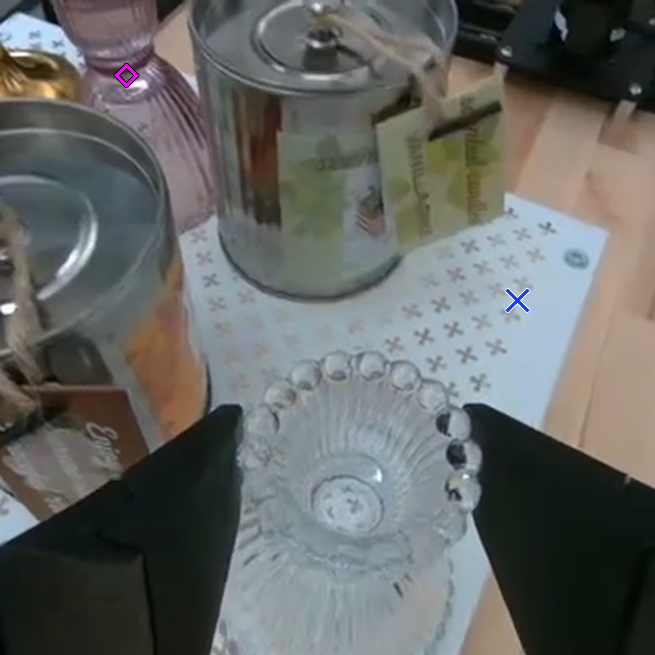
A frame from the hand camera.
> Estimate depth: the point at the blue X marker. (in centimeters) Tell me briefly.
Roughly 24.2 centimeters from the viewpoint.
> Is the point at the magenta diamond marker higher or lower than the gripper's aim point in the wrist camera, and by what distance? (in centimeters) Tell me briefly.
Shift 7.0 centimeters up to line up.
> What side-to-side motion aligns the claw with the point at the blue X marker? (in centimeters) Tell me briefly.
7.8 centimeters right, more or less.
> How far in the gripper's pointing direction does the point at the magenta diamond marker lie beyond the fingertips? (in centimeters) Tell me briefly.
That'd be 13.0 centimeters.
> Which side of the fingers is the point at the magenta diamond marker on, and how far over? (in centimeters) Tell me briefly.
Roughly 7.3 centimeters left.
